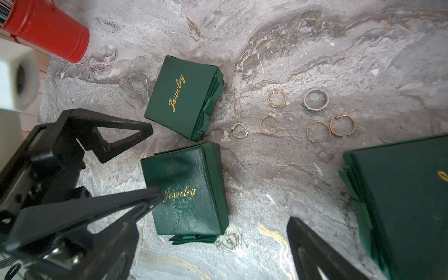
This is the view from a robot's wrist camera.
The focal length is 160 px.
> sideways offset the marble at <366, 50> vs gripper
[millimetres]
146 millimetres right
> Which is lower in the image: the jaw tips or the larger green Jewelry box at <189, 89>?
The jaw tips
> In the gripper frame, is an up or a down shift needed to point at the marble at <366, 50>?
Up
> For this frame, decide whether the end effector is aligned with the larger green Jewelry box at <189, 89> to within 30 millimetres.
No
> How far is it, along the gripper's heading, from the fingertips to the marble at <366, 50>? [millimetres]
Roughly 110 millimetres
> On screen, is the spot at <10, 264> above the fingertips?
No
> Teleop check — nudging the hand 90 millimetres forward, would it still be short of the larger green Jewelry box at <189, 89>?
Yes
